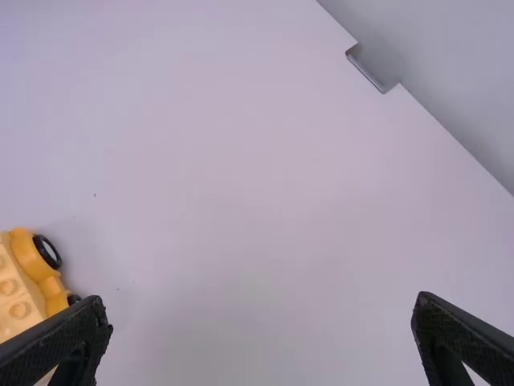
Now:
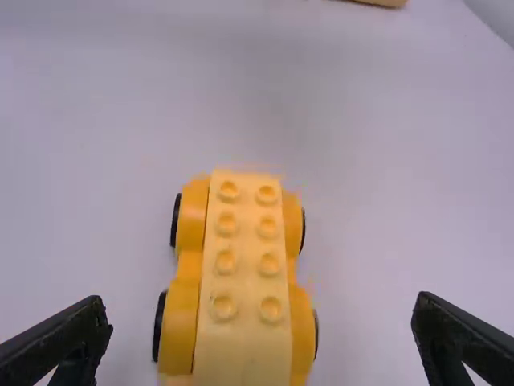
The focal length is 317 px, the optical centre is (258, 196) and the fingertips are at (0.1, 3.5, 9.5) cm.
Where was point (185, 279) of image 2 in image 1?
out of view
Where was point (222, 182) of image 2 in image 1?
out of view
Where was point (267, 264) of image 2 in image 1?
[18, 308]
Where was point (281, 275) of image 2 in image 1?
[31, 309]
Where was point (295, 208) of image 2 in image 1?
[24, 243]
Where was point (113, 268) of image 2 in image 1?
out of view
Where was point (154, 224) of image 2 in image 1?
out of view
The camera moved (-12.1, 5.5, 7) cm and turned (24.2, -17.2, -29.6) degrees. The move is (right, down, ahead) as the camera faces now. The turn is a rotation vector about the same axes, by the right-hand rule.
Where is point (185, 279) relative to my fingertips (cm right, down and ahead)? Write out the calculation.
Match in image 1: out of view, so can't triangulate
Depth by eye ≈ 11.7 cm
Right of the camera = (x − centre x) × depth / focal length = (185 − 258) × 11.7 / 317 = -2.7 cm
Down from the camera = (y − centre y) × depth / focal length = (279 − 196) × 11.7 / 317 = 3.1 cm
Offset = (right, down, depth) − fingertips = (-2.7, 3.1, 11.7) − (0.1, 3.5, 9.5) = (-2.8, -0.4, 2.2) cm
Between the fingers? no
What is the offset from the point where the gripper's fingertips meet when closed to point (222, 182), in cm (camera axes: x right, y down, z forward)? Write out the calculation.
Match in image 1: out of view, so can't triangulate
Depth by eye ≈ 13.5 cm
Right of the camera = (x − centre x) × depth / focal length = (222 − 258) × 13.5 / 317 = -1.5 cm
Down from the camera = (y − centre y) × depth / focal length = (182 − 196) × 13.5 / 317 = -0.6 cm
Offset = (right, down, depth) − fingertips = (-1.5, -0.6, 13.5) − (0.1, 3.5, 9.5) = (-1.6, -4.1, 4.0) cm
Between the fingers? no
